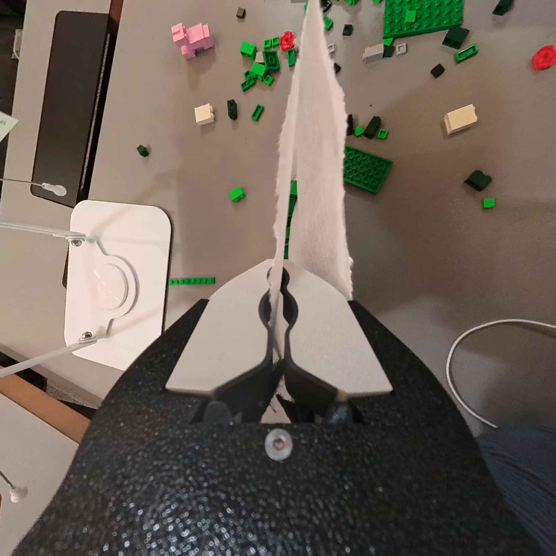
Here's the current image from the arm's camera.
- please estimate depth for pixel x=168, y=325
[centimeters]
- 31.1 centimeters
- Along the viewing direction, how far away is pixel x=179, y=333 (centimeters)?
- 8.0 centimeters
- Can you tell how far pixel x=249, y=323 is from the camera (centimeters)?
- 8.4 centimeters
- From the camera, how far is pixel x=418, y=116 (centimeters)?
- 22.7 centimeters
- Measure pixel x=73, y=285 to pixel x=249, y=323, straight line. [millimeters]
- 386 millimeters
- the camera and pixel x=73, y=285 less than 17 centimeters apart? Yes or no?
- No
